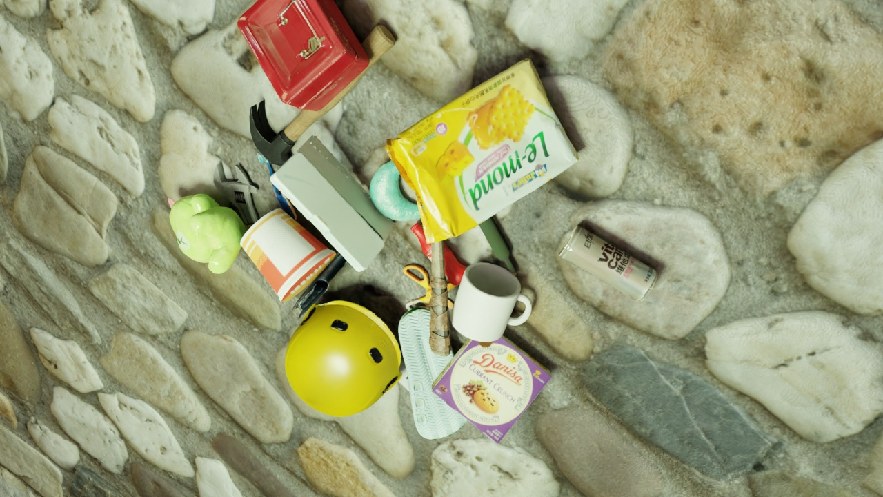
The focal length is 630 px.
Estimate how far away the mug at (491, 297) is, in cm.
100.5
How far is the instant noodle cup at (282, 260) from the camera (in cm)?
109.6
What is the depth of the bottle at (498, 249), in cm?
98.8
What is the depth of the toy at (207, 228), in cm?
113.7
